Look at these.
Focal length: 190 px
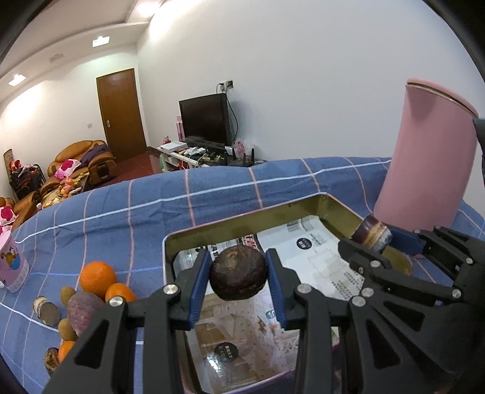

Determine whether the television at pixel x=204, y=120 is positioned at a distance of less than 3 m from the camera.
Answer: yes
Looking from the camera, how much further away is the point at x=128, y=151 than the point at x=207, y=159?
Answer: 2.11 m
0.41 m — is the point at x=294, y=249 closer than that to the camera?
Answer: yes
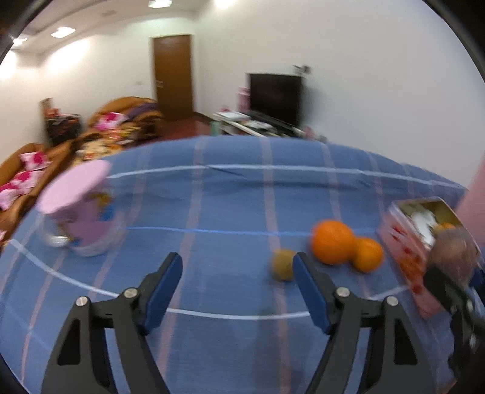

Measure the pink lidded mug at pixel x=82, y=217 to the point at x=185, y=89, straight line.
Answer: 4.26 m
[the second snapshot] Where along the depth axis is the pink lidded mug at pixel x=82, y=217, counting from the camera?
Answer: 0.14 m
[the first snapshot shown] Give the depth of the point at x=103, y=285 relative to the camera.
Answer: 0.14 m
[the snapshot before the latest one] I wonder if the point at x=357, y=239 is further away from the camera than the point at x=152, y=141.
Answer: no
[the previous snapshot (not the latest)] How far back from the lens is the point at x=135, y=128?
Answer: 3.45 m
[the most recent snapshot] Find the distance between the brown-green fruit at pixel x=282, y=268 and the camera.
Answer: 0.15 m
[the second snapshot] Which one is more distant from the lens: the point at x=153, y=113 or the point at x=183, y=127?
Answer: the point at x=183, y=127
